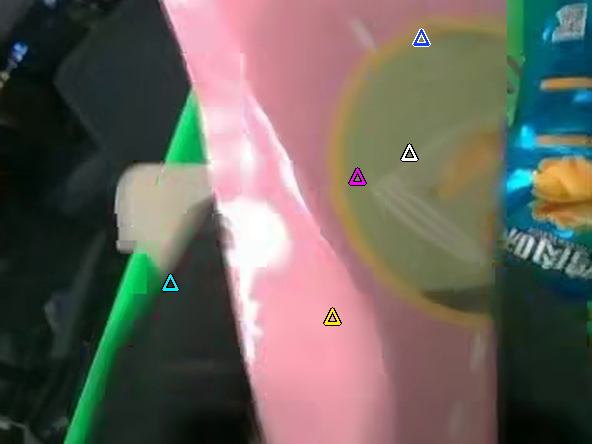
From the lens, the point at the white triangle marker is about 0.05 m away.
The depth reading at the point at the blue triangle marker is 0.05 m.
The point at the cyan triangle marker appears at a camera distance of 0.07 m.
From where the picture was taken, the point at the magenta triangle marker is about 0.05 m away.
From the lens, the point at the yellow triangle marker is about 0.06 m away.
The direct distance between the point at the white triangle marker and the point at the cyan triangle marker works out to 0.03 m.
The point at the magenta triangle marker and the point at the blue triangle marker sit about 0.01 m from each other.
